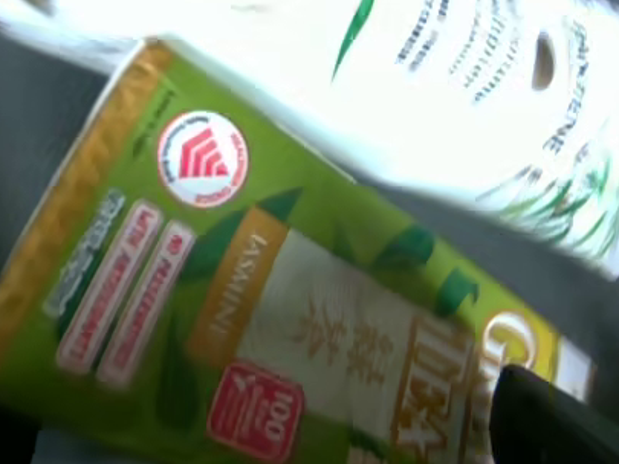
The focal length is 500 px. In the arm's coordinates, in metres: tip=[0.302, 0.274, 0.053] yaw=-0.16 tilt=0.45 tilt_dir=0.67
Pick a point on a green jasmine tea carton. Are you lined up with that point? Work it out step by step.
Green jasmine tea carton: pixel (223, 278)
Going straight down, the gripper lands at: (253, 393)
Offset right in the picture: about -0.008 m
Offset up in the picture: about 0.027 m
Picture right, in the arm's axes = (cos(yaw), sin(yaw)) = (cos(-0.16), sin(-0.16)) = (0.987, -0.159)
Picture up, in the arm's axes = (-sin(yaw), cos(yaw)) = (0.159, 0.987)
Move = offset right * picture right + offset up * picture up = -0.008 * (0.987, -0.159) + 0.027 * (0.159, 0.987) = (-0.004, 0.028) m
Target = tip + move = (0.302, 0.274) + (-0.004, 0.028) = (0.298, 0.302) m
Distance to move = sqrt((-0.004)^2 + 0.028^2) = 0.028 m
Lined up (within 0.02 m)? 0.028 >= 0.02, so no
